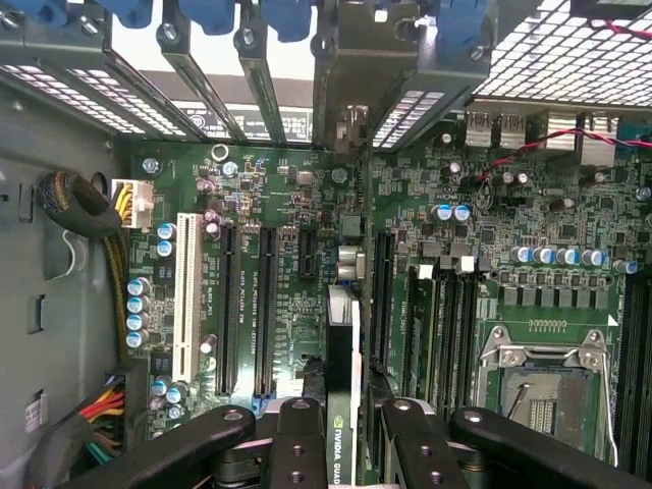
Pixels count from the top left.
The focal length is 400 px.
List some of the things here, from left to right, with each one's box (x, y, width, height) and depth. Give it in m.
1. blue silver capacitor: [126, 277, 25, 18], 0.207 m
2. blue silver capacitor: [126, 329, 23, 19], 0.208 m
3. blue silver capacitor: [126, 296, 24, 18], 0.207 m
4. green computer motherboard: [130, 142, 522, 317], 0.216 m
5. blue silver capacitor: [157, 222, 19, 18], 0.207 m
6. blue silver capacitor: [157, 240, 17, 18], 0.207 m
7. white pci slot: [172, 213, 31, 170], 0.205 m
8. black expansion slot: [216, 224, 25, 171], 0.213 m
9. black memory slot: [254, 227, 24, 169], 0.214 m
10. black expansion slot: [298, 229, 20, 50], 0.213 m
11. black expansion slot: [371, 231, 24, 134], 0.214 m
12. blue silver capacitor: [431, 204, 21, 17], 0.211 m
13. blue silver capacitor: [453, 205, 18, 17], 0.212 m
14. blue silver capacitor: [581, 250, 24, 17], 0.217 m
15. black expansion slot: [614, 272, 38, 210], 0.225 m

